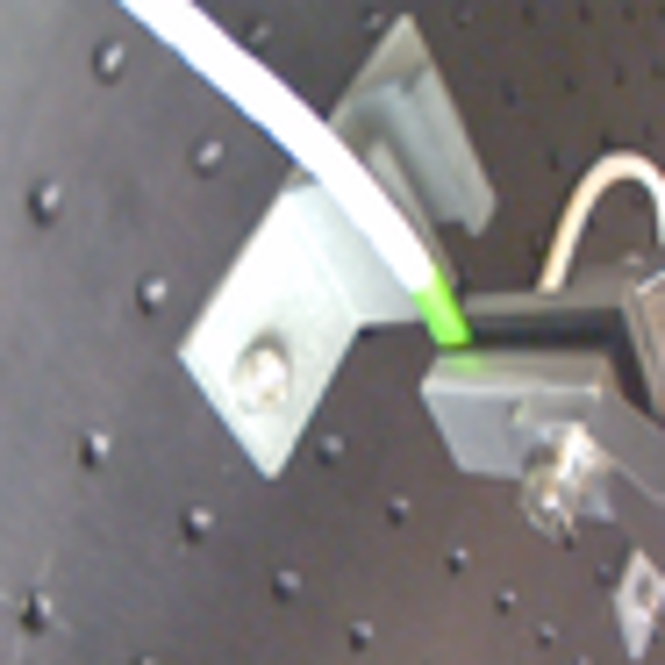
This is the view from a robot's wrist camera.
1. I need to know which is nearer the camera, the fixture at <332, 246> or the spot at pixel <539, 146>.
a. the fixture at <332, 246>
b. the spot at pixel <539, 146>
a.
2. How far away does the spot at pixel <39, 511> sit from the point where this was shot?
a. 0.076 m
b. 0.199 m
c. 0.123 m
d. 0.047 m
c.
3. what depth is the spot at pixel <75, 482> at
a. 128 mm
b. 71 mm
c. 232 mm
a.
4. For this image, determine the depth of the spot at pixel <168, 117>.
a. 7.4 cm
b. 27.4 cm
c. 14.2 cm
c.
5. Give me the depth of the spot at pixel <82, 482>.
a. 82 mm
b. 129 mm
b.
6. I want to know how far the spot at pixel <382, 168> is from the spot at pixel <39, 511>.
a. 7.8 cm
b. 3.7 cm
a.
